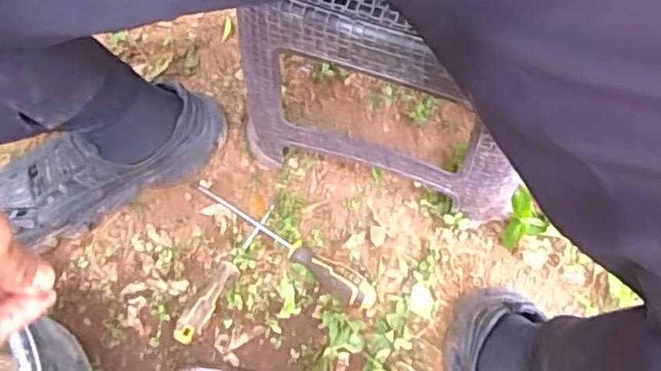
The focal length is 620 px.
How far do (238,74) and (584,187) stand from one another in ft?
1.864

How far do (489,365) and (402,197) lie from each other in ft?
0.771

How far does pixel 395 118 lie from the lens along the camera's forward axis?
0.764 metres

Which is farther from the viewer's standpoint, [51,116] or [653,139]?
[51,116]

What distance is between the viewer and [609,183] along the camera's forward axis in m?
0.277

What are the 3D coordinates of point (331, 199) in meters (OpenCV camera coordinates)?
(0.001, 0.017, 0.731)

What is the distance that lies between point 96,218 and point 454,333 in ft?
1.396

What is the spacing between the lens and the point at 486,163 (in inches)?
23.28

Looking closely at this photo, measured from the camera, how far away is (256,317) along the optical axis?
67.9cm

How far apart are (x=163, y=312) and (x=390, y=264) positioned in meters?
0.257

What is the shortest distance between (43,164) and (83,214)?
0.071 m

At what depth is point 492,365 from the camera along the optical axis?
55.8 cm

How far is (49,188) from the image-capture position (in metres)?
0.668

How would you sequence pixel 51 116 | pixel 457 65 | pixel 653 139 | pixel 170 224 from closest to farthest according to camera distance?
pixel 653 139
pixel 457 65
pixel 51 116
pixel 170 224

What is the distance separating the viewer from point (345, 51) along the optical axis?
50.6 centimetres

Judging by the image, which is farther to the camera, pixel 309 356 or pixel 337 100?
pixel 337 100

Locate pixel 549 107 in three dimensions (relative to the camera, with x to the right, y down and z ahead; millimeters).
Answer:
(109, -39, 308)

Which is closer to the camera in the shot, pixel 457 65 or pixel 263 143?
pixel 457 65

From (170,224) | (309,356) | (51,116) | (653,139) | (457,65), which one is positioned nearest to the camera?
(653,139)

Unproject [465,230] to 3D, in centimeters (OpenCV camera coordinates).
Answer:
(15.6, 5.2, 71.1)

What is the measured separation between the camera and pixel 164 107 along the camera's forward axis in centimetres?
65.3

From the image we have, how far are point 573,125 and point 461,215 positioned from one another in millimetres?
413

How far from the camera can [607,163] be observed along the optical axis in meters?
0.275
